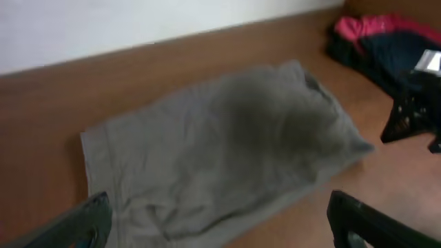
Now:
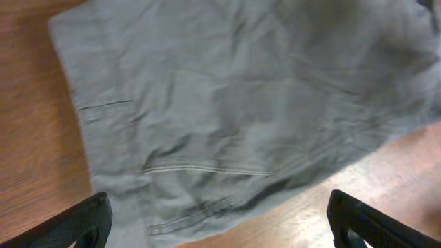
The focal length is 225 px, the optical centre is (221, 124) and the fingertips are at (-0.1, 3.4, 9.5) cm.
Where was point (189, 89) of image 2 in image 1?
[156, 160]
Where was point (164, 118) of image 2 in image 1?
[139, 177]
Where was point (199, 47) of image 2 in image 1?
[162, 138]
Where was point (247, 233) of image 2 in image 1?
out of view
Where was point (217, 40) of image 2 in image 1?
[174, 133]
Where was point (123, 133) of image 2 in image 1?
[112, 186]
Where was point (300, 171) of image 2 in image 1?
[247, 205]
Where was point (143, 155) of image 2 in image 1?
[124, 199]
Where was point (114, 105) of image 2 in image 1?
[108, 170]
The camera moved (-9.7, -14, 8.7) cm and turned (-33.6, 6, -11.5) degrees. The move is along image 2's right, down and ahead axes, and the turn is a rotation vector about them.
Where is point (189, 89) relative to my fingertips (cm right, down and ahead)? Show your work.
Same point in image 1: (156, 160)
Lens distortion: small
With the camera's turn undone = (156, 160) rotated by (33.6, -6, 11.5) degrees = (129, 1)
Parallax in y = 1 - 89 = -88 px
Pixels from centre = 1 - 124 = -123 px
Depth = (focal length * move down - pixels from centre * move ahead) / parallax = (225 * (-14) - (-123) * 8.7) / (-88) = (-3150 - (-1070.1)) / (-88) = -2079.9 / (-88) = 23.6 cm
Right of the camera = (x - centre x) * depth / focal length = (189 - 221) * 23.6 / 225 = -3.4 cm
Down from the camera = (y - centre y) * depth / focal length = (89 - 124) * 23.6 / 225 = -3.7 cm
From the fingertips = (right, down, depth) - fingertips = (-3.4, -3.7, 23.6) - (-0.1, 3.4, 9.5) = (-3.3, -7.1, 14.1) cm
Between the fingers? no
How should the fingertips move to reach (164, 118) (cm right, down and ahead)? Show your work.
Same point in image 1: (139, 177)
Lens distortion: small
With the camera's turn undone = (139, 177) rotated by (33.6, -6, 11.5) degrees = (109, 18)
Parallax in y = 18 - 118 = -100 px
Pixels from centre = 18 - 124 = -106 px
Depth = (focal length * move down - pixels from centre * move ahead) / parallax = (225 * (-14) - (-106) * 8.7) / (-100) = (-3150 - (-922.2)) / (-100) = -2227.8 / (-100) = 22.3 cm
Right of the camera = (x - centre x) * depth / focal length = (164 - 221) * 22.3 / 225 = -5.6 cm
Down from the camera = (y - centre y) * depth / focal length = (118 - 124) * 22.3 / 225 = -0.6 cm
From the fingertips = (right, down, depth) - fingertips = (-5.6, -0.6, 22.3) - (-0.1, 3.4, 9.5) = (-5.5, -4.0, 12.8) cm
Between the fingers? no
